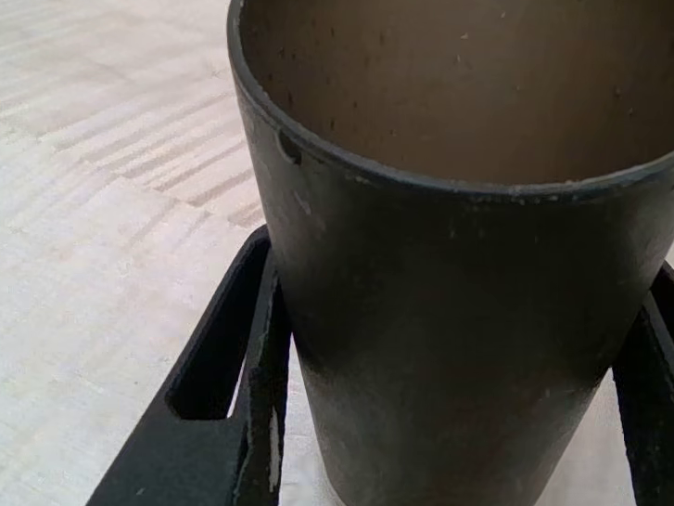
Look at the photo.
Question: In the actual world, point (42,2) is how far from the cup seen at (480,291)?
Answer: 53.1 cm

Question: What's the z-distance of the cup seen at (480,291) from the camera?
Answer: 8.3 cm

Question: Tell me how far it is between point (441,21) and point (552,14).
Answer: 2.4 cm

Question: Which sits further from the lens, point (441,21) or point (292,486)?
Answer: point (292,486)

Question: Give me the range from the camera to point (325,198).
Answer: 8.3 cm

